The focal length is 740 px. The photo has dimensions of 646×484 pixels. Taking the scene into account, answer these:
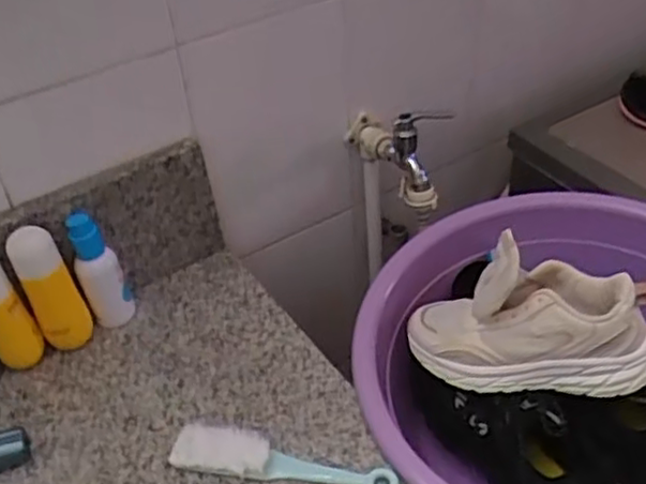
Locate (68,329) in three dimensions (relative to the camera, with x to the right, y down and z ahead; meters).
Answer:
(-0.268, 0.092, 0.783)

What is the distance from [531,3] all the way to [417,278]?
1.673ft

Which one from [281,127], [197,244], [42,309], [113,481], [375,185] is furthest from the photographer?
[281,127]

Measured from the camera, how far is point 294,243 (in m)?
1.010

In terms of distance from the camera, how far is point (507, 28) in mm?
1122

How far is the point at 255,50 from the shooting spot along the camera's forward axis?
861 millimetres

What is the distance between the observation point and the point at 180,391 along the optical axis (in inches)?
29.48

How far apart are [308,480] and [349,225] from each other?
446mm

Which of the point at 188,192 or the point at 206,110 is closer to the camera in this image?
the point at 188,192

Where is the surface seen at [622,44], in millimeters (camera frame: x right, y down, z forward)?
(477, -314, 1159)

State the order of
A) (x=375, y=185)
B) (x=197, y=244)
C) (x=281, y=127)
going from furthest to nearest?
(x=281, y=127)
(x=375, y=185)
(x=197, y=244)

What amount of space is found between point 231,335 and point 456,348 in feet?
0.789

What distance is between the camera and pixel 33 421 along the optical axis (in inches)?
29.52

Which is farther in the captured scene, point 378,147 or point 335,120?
point 335,120

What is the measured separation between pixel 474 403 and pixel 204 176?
1.264 feet

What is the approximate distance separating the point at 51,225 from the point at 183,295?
165 mm

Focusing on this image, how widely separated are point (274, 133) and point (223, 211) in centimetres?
20.7

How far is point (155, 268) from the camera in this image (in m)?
0.862

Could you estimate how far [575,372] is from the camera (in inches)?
27.93

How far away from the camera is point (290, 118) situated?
3.512ft

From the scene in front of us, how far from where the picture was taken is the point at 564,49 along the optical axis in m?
1.114

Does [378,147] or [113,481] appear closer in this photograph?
[113,481]

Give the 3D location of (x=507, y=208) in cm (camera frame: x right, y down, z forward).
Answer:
(21.6, -4.0, 86.0)
